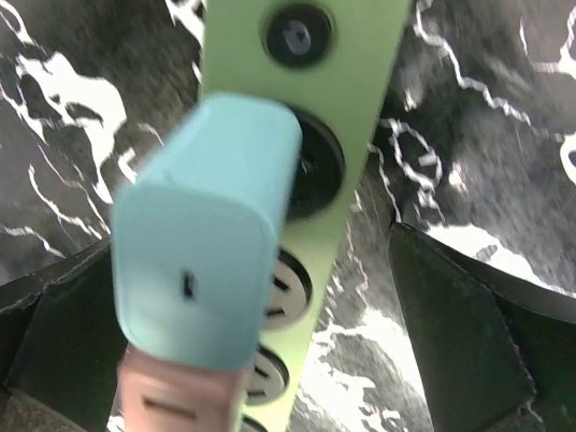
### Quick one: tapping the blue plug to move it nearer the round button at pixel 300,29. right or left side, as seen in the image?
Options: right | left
left

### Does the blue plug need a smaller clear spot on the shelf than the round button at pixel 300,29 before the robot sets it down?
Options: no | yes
no

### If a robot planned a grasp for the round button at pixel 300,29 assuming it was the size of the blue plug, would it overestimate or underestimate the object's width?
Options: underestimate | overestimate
overestimate

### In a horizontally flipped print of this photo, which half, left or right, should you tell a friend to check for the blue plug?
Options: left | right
right

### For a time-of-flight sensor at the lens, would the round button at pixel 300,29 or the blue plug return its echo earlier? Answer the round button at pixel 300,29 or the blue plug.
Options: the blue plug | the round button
the blue plug

